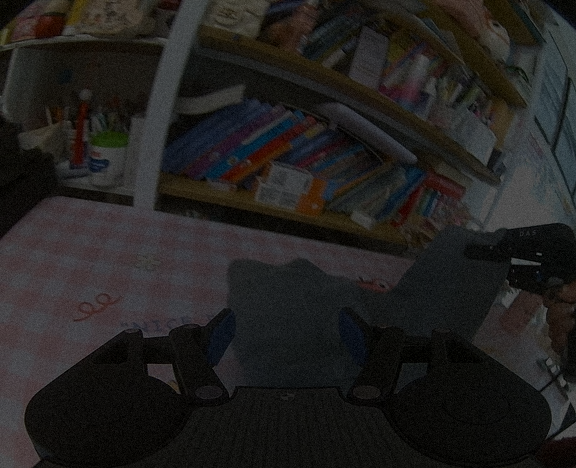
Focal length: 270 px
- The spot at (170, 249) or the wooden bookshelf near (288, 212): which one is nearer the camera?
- The spot at (170, 249)
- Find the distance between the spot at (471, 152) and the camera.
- 55.8cm
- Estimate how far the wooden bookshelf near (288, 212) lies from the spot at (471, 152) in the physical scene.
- 51.3cm
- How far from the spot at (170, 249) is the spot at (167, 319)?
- 13.4cm
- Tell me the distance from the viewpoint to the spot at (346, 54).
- 44.8cm
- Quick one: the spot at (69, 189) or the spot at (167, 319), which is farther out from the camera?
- The spot at (69, 189)
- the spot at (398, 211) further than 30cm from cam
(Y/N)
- Y
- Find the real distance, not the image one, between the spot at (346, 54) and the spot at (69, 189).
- 64.7cm
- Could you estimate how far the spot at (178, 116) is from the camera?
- 45.7cm
